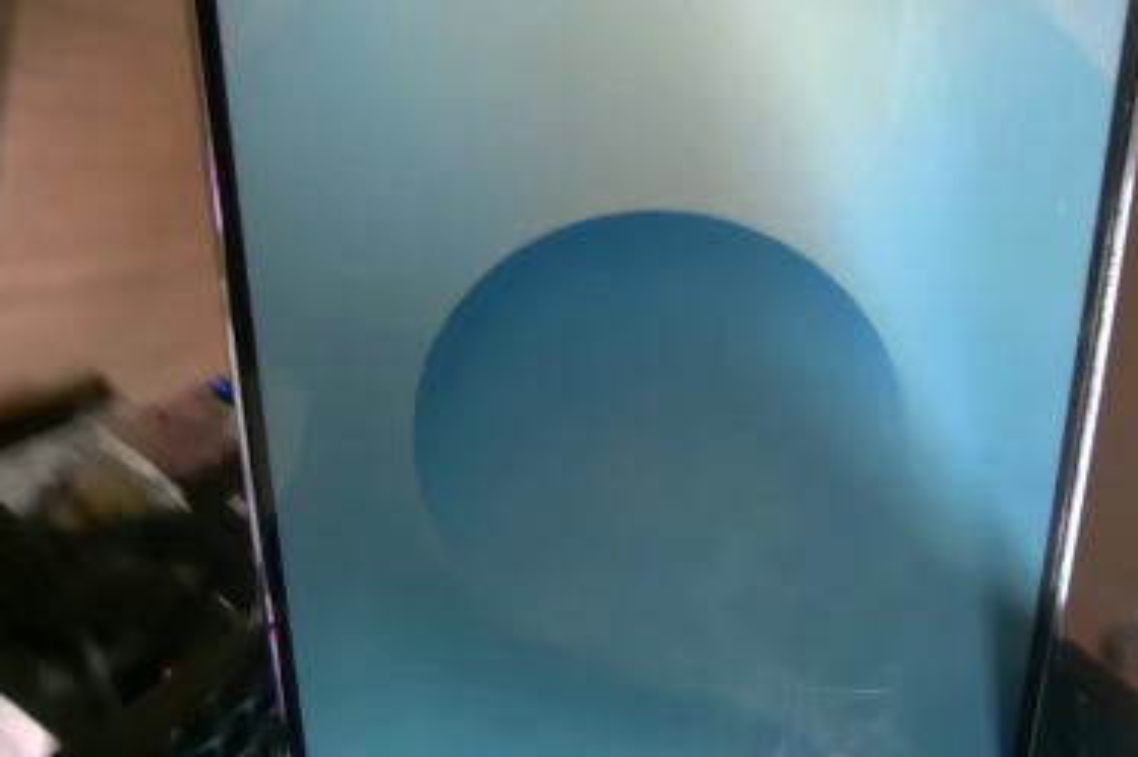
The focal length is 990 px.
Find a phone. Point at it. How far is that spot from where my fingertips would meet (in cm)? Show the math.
Where the fingertips would meet: at (651, 682), depth ≈ 9.5 cm
Phone: at (675, 105), depth ≈ 7.6 cm
Forward = object depth − fingertip depth = 7.6 − 9.5 = -1.9 cm
Right of the fingertips ≈ 0.2 cm
Down from the fingertips ≈ -5.1 cm
Total distance = √(forward² + right² + down²) = √((-1.9)² + 0.2² + (-5.1)²) = 5.4 cm
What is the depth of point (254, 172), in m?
0.079
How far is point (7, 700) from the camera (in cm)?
47.8
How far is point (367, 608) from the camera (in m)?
0.090
